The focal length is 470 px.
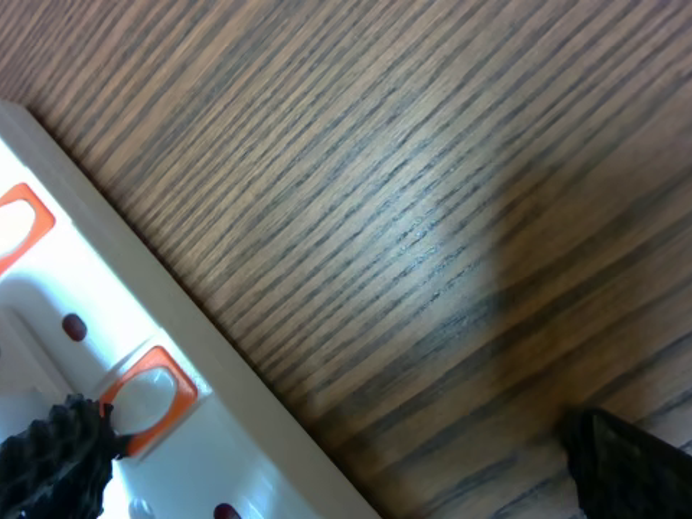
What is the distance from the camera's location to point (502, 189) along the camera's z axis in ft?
0.33

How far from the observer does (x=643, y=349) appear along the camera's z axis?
0.10 metres

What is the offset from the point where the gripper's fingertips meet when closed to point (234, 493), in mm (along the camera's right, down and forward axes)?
(-24, 16, 6)

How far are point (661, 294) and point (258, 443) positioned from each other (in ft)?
0.29

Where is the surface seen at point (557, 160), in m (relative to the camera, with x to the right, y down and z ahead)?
(0.044, -0.021, 0.097)

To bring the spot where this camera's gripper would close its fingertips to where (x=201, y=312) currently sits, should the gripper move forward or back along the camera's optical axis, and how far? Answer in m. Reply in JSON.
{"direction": "forward", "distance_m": 0.027}

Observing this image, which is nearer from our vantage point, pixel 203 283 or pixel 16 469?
pixel 16 469

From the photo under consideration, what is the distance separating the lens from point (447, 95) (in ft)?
0.34

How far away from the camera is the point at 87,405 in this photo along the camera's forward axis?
0.09 m

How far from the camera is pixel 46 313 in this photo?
0.354 feet

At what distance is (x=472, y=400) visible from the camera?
0.11m

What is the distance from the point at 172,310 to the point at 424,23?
89mm

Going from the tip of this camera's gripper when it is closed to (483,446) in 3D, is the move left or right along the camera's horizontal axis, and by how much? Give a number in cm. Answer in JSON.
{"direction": "right", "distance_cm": 3.1}

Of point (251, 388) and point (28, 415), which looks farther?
point (251, 388)

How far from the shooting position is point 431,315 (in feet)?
0.35

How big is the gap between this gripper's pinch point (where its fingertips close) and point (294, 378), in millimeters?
28

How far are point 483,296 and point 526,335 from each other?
1.2 cm

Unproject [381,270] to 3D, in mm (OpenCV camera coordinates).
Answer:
(8, 3, 110)

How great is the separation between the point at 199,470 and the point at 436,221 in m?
0.07

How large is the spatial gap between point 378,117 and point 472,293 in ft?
0.15

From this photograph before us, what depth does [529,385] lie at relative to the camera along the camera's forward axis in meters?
0.10

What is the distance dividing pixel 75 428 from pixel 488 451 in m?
0.08

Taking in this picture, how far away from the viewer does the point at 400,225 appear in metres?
0.11

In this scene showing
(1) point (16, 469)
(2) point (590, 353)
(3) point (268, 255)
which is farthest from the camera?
(3) point (268, 255)

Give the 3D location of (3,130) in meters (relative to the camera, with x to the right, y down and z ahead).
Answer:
(-0.088, -0.033, 0.120)

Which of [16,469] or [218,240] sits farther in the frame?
[218,240]

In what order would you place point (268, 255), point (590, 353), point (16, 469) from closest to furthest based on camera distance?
1. point (16, 469)
2. point (590, 353)
3. point (268, 255)
